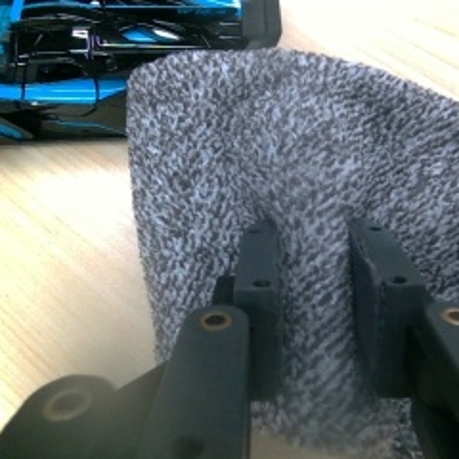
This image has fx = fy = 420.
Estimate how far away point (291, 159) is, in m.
0.090
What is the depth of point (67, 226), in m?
0.148
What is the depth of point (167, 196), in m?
0.091
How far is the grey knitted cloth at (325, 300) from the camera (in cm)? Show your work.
Physical size ≈ 7.9 cm
Edge pixels: (287, 434), (390, 78)
Apparent size = √((390 − 287)² + (434 − 78)²) = 371 px
Distance from the camera = focal length × physical size ÷ apparent size = 420 × 7.9 ÷ 371 = 8.9 cm
